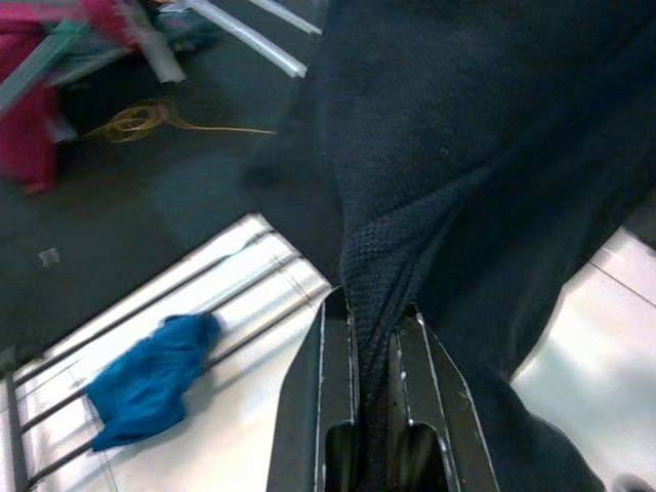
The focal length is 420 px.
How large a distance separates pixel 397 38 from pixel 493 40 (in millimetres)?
20

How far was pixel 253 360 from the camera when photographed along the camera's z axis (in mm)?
894

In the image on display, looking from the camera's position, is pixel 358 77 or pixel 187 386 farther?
pixel 187 386

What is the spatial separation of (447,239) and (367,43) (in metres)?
0.049

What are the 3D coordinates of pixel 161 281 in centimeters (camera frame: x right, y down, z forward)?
(-42.0, 9.2, 102.2)

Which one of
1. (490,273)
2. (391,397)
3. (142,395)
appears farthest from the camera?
(142,395)

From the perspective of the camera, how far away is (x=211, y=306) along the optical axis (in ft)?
3.133

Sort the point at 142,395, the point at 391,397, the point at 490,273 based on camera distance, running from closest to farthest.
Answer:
the point at 391,397, the point at 490,273, the point at 142,395

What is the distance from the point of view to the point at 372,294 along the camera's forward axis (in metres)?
0.077

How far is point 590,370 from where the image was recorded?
797 mm

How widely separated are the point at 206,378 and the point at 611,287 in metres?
0.890

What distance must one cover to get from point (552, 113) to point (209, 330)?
0.877 metres

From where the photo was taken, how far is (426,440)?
62 millimetres

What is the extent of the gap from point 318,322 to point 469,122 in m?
0.051

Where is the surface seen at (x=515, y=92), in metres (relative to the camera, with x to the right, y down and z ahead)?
(0.038, -0.031, 0.085)

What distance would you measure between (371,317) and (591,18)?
7.2 cm

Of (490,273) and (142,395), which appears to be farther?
(142,395)

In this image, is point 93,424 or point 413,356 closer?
point 413,356

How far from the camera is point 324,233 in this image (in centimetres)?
11.6

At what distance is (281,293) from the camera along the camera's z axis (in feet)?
3.187

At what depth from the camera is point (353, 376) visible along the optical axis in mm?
67

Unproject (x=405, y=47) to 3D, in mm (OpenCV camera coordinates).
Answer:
(16, -43, 91)

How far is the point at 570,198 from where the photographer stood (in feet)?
0.358
